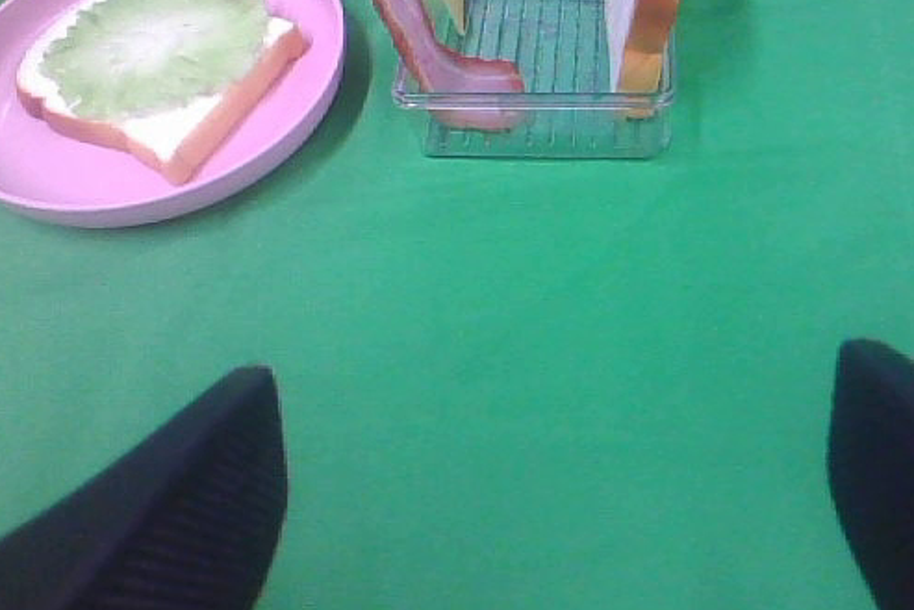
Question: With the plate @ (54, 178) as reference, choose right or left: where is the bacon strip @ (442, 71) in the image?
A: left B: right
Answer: B

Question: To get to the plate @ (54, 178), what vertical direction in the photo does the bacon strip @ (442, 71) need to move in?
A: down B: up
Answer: A

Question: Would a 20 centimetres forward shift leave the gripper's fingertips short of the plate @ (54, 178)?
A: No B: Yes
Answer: B

